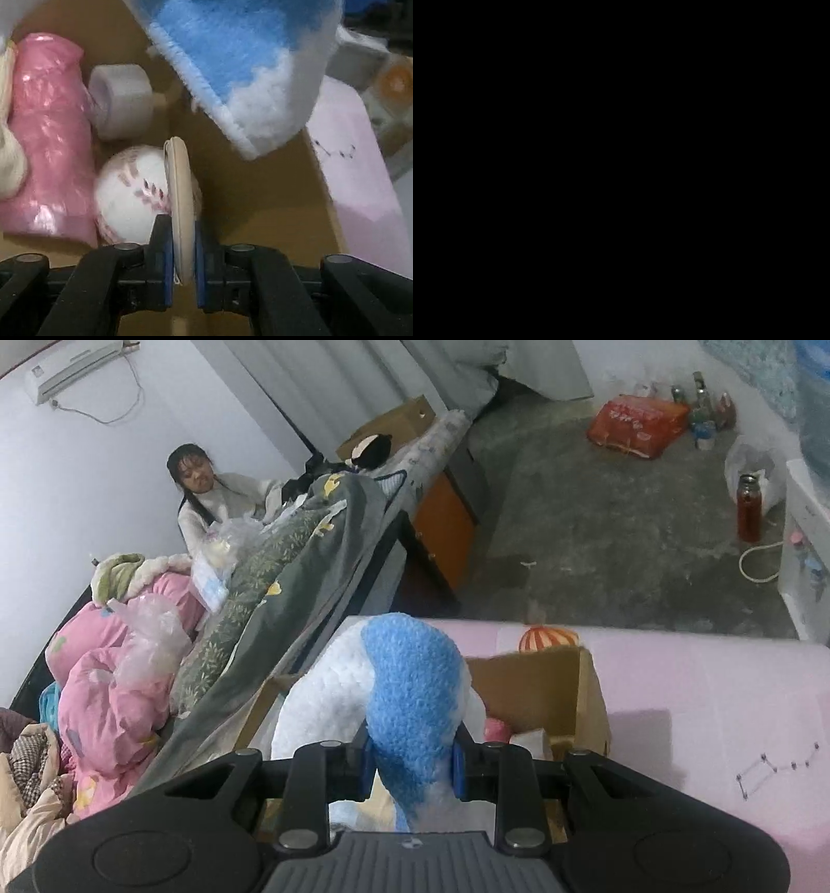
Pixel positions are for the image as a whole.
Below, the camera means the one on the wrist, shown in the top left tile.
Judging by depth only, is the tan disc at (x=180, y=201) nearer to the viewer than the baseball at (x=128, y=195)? yes
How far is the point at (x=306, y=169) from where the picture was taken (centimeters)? roughly 19.2 cm
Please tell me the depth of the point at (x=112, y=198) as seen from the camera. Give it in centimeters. roughly 21.2 cm
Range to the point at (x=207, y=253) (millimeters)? roughly 109 mm
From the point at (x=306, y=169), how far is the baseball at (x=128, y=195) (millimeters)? roughly 84 mm
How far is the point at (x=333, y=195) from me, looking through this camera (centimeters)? roughly 35.1 cm
